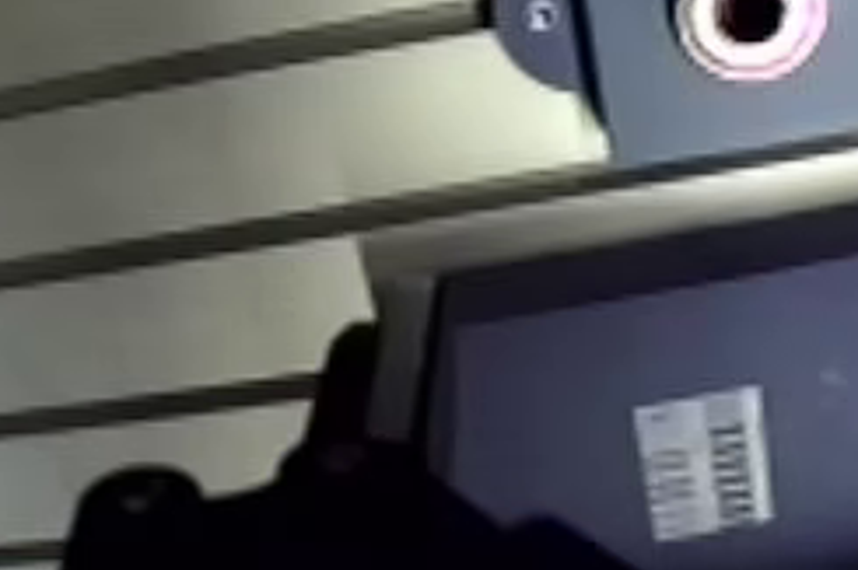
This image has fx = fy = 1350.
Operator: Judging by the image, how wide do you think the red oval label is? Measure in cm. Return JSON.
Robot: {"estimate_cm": null}
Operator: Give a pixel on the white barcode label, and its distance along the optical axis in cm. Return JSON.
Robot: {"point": [709, 466], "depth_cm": 38.5}
